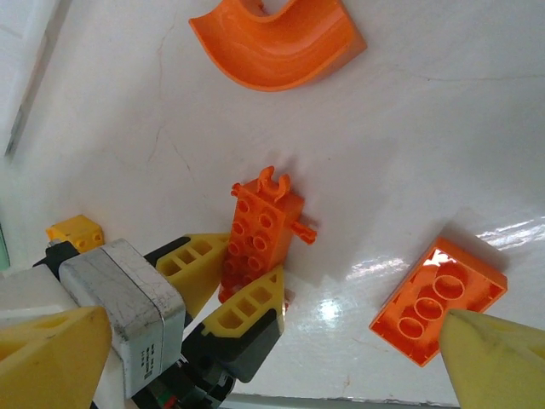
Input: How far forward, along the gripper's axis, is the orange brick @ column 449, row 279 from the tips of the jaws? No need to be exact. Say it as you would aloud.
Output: Five centimetres
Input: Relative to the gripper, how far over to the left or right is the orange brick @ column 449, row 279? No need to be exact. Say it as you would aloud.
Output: Right eight centimetres
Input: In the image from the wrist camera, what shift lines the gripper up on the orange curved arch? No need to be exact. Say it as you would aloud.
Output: Right zero centimetres, then up seven centimetres
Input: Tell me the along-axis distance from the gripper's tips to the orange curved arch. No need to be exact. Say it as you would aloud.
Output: Ten centimetres
